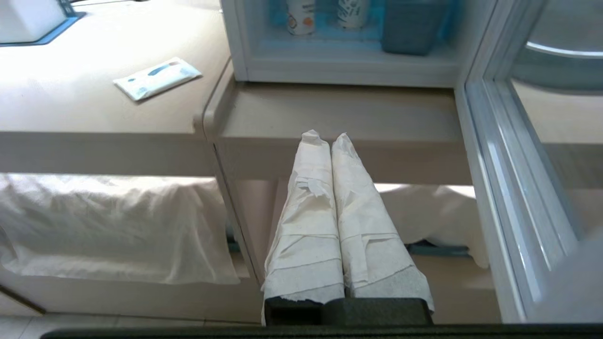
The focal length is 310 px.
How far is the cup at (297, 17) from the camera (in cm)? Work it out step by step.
True size ≈ 4.3 cm
Edge pixels: (288, 17), (314, 17)
Size in pixels = 314 − 288 = 26 px
Distance from the camera = focal length × true size / size in pixels = 310 × 4.3 / 26 = 51.3 cm
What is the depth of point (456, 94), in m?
0.44
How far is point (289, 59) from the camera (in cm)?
47.1
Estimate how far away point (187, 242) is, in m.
0.79
